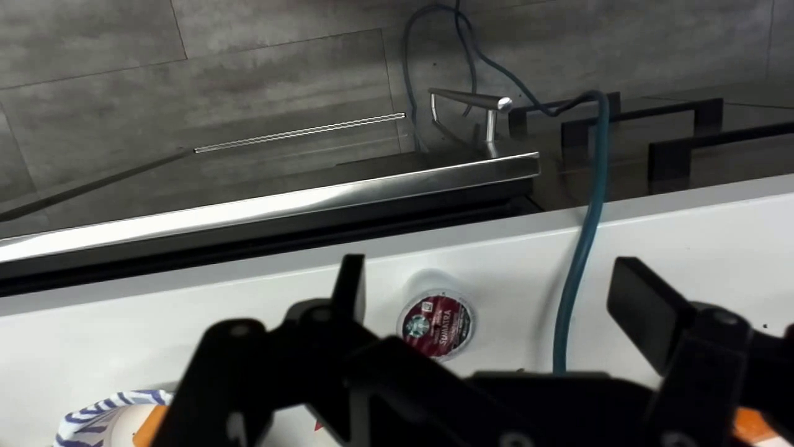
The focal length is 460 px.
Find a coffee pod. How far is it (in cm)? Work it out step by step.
Pixel: (435, 324)
Endpoints: (404, 307), (475, 323)
Size in the image = √((475 − 404)² + (323 − 307)²) = 73 px
Real size ≈ 4.9 cm
Depth = focal length × real size ÷ size in the image = 460 × 4.9 ÷ 73 = 30.9 cm
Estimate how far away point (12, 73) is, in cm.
111.7
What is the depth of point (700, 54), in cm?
107.0
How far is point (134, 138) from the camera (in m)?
1.16
